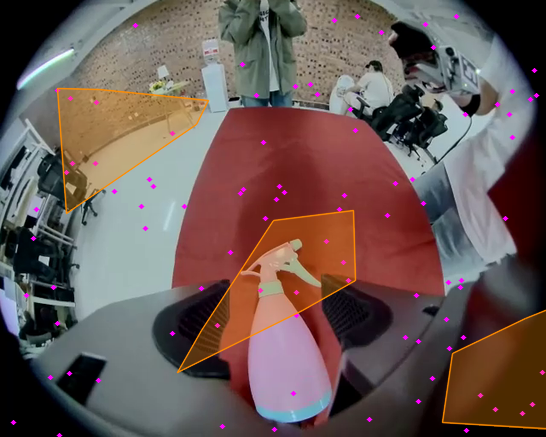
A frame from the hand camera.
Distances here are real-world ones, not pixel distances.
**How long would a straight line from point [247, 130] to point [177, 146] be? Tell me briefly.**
Just about 67.2 in.

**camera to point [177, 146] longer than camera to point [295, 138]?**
yes

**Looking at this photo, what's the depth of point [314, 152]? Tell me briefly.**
Approximately 12.2 in.

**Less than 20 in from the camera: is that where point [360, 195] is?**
yes

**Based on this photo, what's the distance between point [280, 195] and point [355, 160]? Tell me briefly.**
9.8 in

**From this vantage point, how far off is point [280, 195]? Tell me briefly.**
It's 9.6 in away.

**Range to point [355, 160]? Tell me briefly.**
12.1 in from the camera.

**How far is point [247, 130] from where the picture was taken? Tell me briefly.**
Roughly 13.4 in.

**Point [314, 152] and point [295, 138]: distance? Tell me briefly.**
My estimate is 3.0 in.

